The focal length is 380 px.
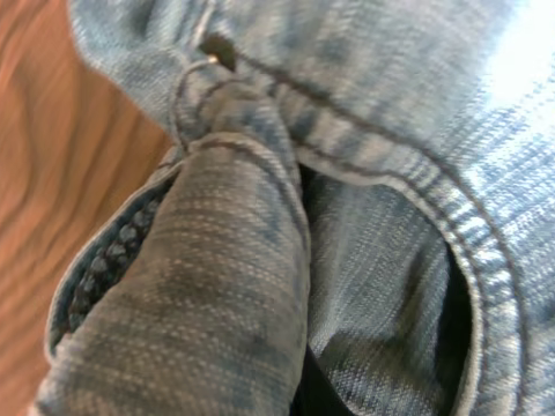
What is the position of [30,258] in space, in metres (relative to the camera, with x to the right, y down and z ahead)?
(-0.085, 0.017, 0.124)

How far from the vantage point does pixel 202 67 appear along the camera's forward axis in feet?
0.309

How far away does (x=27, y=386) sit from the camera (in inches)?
5.79

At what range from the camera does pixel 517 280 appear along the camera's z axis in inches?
3.64

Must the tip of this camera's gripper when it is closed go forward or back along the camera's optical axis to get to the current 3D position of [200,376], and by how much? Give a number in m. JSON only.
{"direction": "back", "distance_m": 0.041}

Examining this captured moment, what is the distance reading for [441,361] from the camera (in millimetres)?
107

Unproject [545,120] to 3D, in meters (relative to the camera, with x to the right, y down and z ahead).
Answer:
(0.057, -0.019, 0.083)

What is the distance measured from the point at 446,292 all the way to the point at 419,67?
0.057 metres

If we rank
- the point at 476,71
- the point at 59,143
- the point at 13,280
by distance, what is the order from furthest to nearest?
the point at 13,280 > the point at 59,143 > the point at 476,71

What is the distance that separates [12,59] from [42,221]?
0.162 ft

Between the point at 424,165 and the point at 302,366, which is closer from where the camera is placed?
the point at 302,366

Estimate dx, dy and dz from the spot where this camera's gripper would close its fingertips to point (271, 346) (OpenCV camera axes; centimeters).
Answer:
(0.5, -1.1, -3.4)

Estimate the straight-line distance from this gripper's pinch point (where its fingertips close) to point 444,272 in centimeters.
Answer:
5.2

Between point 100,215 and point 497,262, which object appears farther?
point 100,215

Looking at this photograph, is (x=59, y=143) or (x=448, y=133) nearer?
(x=448, y=133)

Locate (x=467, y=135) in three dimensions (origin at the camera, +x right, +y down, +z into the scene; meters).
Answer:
(0.042, -0.016, 0.086)

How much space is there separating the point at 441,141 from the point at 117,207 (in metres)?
0.090

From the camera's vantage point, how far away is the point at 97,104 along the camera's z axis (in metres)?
0.101

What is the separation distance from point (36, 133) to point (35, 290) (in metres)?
0.058

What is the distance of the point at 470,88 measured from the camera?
8.3 cm

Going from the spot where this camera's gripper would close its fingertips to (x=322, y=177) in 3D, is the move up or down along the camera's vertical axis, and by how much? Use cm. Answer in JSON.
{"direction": "up", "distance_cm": 4.2}

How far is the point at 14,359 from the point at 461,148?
17.4 cm

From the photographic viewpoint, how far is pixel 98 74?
0.099 metres

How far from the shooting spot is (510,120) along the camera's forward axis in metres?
0.084

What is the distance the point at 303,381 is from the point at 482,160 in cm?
6.3

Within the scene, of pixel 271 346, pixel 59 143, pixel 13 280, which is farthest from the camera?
pixel 13 280

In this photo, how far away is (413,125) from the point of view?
0.290 feet
